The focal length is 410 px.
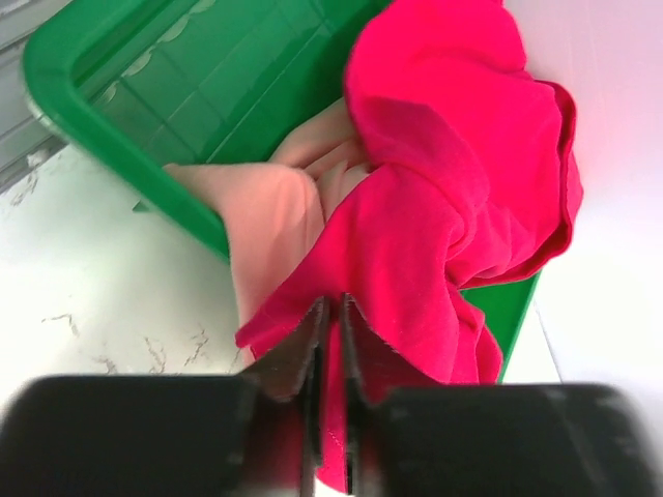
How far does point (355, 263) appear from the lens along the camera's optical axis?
0.160m

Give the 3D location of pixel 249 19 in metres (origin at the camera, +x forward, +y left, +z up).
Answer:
(0.221, 0.048, 0.127)

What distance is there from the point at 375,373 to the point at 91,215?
0.161 m

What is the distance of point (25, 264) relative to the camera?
16.4 cm

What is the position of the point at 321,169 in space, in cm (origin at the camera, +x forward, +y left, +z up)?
(20.0, 0.8, 4.0)

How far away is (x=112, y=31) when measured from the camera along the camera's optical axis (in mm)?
127

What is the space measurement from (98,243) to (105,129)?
0.074 metres

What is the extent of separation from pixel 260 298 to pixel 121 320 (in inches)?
3.11

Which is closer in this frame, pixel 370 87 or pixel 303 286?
pixel 303 286

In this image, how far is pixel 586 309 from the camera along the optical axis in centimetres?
50.9

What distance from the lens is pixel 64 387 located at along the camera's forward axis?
0.108 feet

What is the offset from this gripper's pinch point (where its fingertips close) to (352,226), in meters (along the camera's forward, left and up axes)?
(0.014, -0.008, 0.028)

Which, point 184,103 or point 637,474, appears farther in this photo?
point 184,103

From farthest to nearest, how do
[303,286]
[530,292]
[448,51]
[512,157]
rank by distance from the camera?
[530,292], [512,157], [448,51], [303,286]

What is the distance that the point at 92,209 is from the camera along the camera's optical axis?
17.9 cm

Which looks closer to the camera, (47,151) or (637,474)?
(637,474)

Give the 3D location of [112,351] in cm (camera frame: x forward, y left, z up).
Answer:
(19.0, 10.6, -4.8)

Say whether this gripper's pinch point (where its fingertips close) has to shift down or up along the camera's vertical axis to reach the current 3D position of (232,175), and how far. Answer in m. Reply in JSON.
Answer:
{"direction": "up", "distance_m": 0.049}

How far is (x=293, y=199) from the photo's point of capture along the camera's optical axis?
171mm

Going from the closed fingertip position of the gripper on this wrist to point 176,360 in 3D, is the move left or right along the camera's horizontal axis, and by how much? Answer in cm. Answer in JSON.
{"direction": "left", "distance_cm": 8.3}

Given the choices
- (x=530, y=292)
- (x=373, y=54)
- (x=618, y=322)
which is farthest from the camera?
(x=618, y=322)

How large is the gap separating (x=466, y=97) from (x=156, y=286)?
0.735ft

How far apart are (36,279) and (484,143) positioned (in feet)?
0.870

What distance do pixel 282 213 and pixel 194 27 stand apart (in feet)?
0.367

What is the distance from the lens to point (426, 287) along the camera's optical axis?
0.534ft

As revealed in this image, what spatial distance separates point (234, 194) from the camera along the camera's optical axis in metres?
0.159

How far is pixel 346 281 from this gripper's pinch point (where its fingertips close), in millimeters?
12
